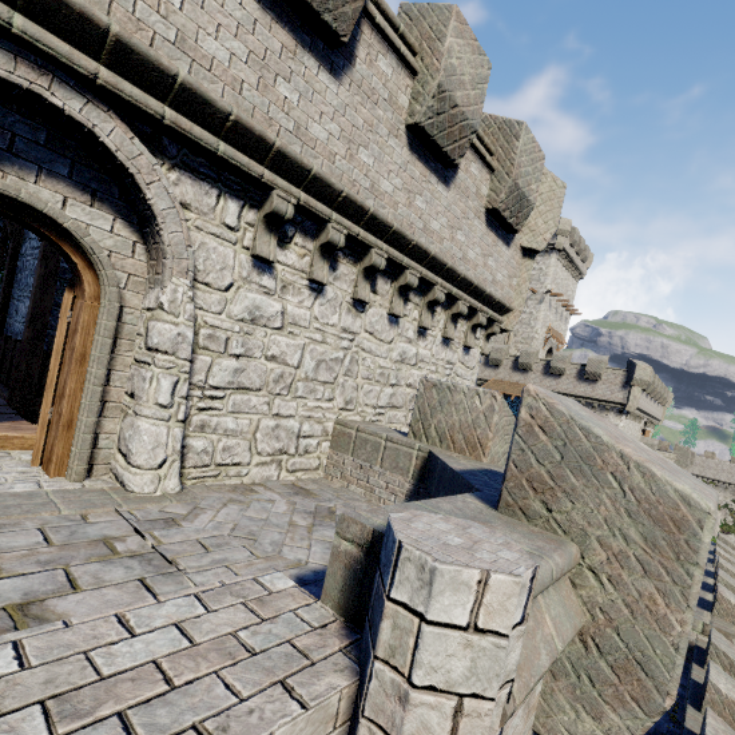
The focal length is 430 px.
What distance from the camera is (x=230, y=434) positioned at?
5.84 m

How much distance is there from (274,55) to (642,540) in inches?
238

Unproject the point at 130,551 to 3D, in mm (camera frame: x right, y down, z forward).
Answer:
(-2023, 1576, 3587)

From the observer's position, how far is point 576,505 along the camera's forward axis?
9.19ft

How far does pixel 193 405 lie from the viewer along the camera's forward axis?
17.7 feet

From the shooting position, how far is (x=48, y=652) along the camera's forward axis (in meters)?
1.63

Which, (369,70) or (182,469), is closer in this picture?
(182,469)

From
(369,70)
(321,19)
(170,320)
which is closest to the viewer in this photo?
(170,320)

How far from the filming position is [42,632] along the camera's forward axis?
1.73m

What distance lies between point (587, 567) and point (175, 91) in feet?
18.2

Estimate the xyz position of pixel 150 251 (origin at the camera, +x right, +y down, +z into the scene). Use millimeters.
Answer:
(-2508, -1322, 5039)

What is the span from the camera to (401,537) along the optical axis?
171 cm

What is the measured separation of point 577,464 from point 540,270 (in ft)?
163

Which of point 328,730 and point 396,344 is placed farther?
point 396,344

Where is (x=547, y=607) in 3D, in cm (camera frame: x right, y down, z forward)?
(102, 136, 234)

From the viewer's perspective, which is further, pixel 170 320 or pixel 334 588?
pixel 170 320

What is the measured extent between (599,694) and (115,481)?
5054mm

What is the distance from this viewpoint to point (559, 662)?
8.87 feet

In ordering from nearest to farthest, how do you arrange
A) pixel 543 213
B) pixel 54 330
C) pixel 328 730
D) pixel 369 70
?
pixel 328 730 → pixel 369 70 → pixel 54 330 → pixel 543 213

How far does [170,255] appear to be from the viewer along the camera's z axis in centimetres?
481

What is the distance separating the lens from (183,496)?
4.97 m

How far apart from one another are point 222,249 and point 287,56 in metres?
2.41

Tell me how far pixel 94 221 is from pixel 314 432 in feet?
13.4
